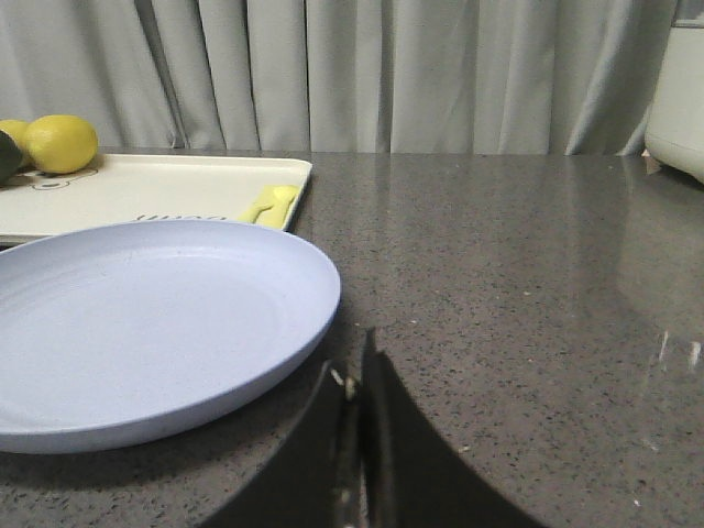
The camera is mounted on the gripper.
Give a pixel on the white appliance, and its distance along the optical axis in cm. Answer: x=675, y=99, 59 cm
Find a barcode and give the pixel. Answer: Barcode not visible
